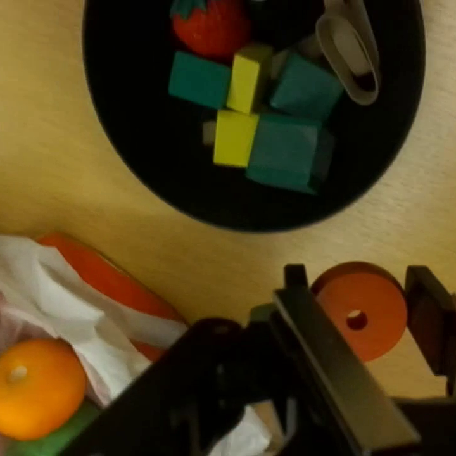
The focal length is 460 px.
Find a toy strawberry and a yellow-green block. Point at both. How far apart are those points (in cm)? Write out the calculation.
Toy strawberry: at (211, 21), depth: about 24.4 cm
Yellow-green block: at (253, 57), depth: about 25.9 cm
Offset across the image: about 2.6 cm
Depth offset = 25.9 - 24.4 = 1.5 cm
Total distance = sqrt(offset across the image^2 + depth offset^2) = sqrt(2.6^2 + 1.5^2) = 3.0 cm
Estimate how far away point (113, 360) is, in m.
0.306
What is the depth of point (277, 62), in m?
0.280
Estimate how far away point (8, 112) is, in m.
0.326
